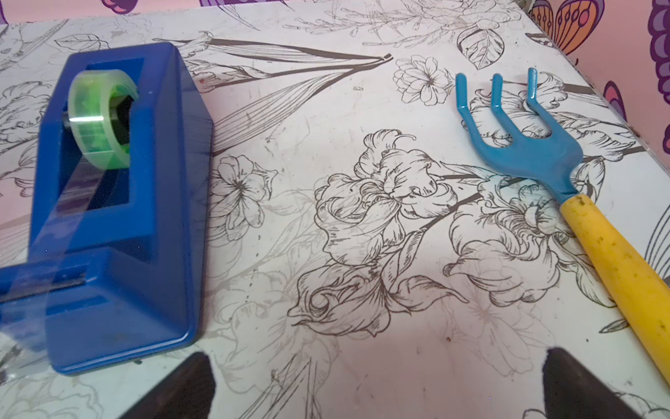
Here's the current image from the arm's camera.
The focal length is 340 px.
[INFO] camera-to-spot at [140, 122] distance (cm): 17
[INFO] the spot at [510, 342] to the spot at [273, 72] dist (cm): 26
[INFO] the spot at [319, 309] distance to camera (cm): 18
